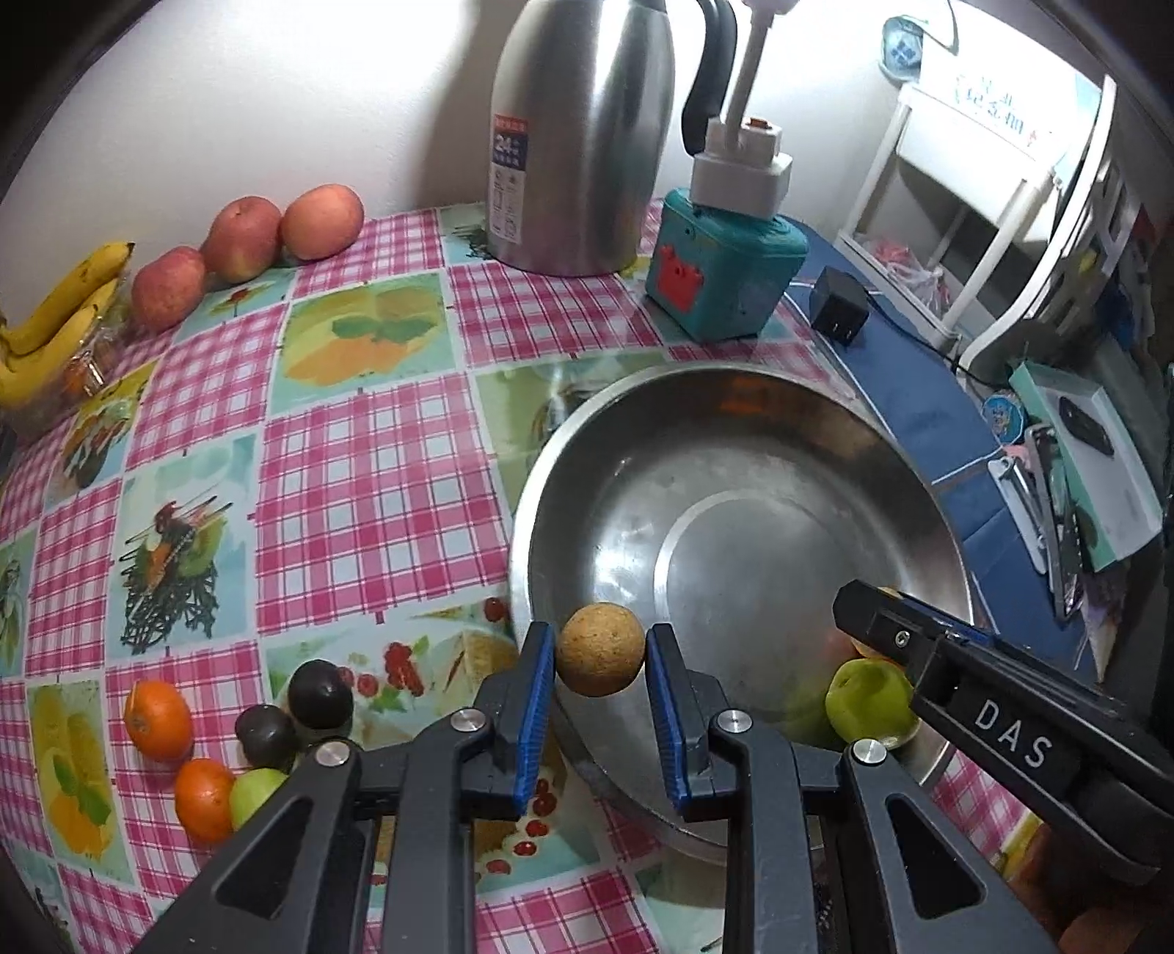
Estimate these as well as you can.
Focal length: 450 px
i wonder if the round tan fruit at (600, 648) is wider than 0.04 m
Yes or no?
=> no
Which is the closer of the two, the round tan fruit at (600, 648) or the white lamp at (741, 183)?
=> the round tan fruit
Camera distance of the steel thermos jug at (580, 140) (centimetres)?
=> 20 cm
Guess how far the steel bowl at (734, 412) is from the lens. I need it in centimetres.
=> 22 cm
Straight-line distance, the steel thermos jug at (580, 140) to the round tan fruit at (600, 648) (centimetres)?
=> 28 cm
